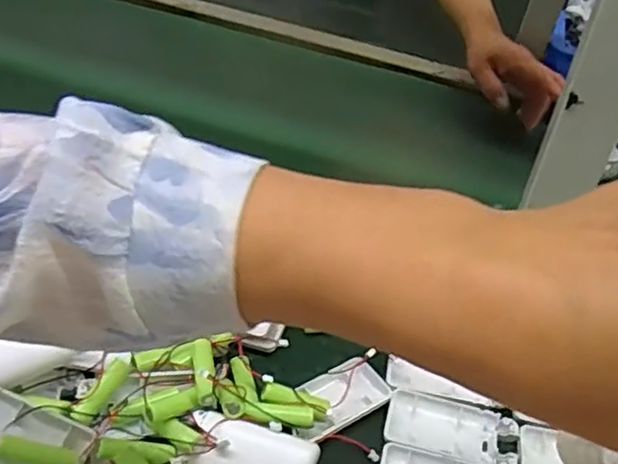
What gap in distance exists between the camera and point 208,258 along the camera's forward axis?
204mm

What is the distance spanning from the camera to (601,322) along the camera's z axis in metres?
0.17

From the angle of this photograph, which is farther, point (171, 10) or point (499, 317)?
point (171, 10)

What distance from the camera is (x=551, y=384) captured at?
0.564 ft

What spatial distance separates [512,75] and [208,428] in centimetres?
55.9

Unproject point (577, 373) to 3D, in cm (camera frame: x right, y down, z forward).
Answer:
(7.0, 3.7, 16.8)

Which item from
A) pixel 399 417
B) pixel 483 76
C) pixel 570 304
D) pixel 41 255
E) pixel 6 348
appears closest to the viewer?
pixel 570 304

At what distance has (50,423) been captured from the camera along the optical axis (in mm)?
435

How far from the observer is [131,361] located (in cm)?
47.5

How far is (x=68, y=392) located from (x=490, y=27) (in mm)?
631

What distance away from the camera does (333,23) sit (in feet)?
3.39

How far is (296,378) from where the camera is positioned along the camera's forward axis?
0.49m

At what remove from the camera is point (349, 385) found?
0.49m

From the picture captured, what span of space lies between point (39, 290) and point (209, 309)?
0.06 m

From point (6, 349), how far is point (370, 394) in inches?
10.03

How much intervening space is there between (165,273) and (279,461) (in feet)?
0.86

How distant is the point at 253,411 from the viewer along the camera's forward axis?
1.479ft

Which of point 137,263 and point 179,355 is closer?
point 137,263

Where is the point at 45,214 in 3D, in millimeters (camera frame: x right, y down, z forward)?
(-78, -5, 199)

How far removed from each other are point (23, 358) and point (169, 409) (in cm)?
10.3

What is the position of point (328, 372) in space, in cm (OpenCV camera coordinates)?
(1.5, 10.7, 50.0)

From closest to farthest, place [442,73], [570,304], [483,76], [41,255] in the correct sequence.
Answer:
[570,304] → [41,255] → [483,76] → [442,73]

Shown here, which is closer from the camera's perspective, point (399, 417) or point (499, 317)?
point (499, 317)
